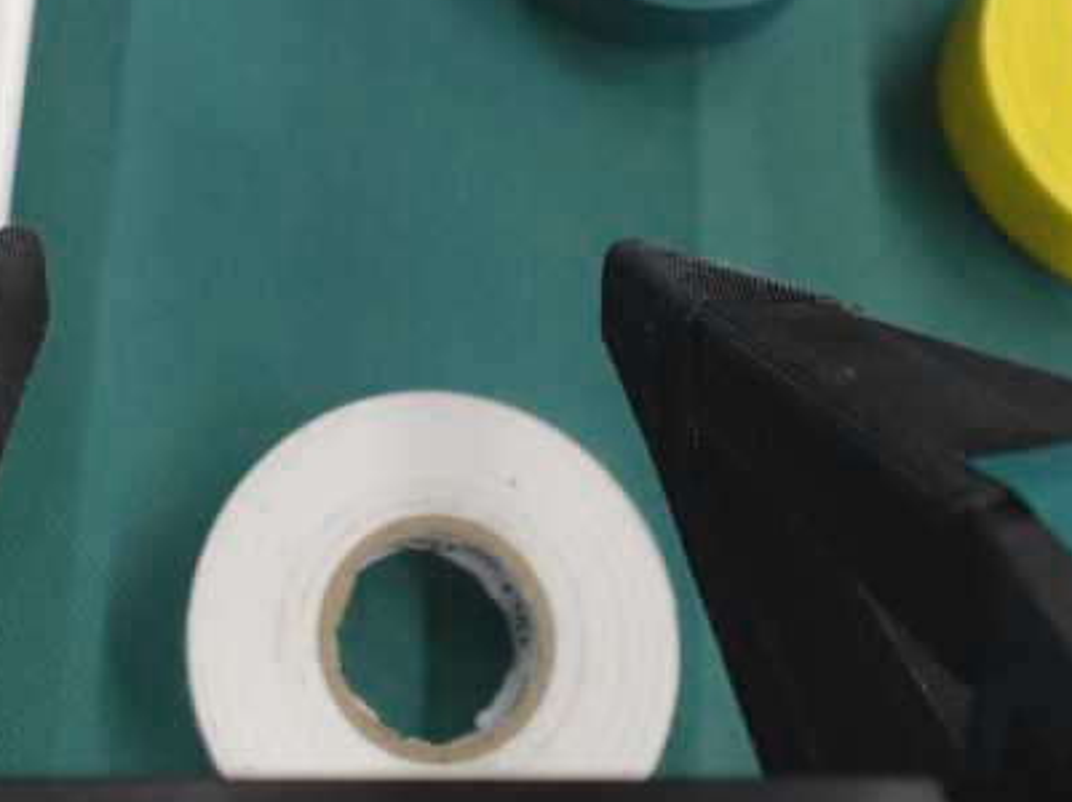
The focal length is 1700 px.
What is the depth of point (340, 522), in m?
0.262
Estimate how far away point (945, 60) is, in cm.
31.5
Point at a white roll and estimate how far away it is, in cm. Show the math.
Position in the image: (463, 479)
Edges: (193, 585), (669, 585)
Size in pixels = 669 - 193 = 476 px
True size ≈ 7.4 cm
Depth = focal length · true size / size in pixels = 1700 · 7.4 / 476 = 26.4 cm
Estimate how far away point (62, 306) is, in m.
0.286
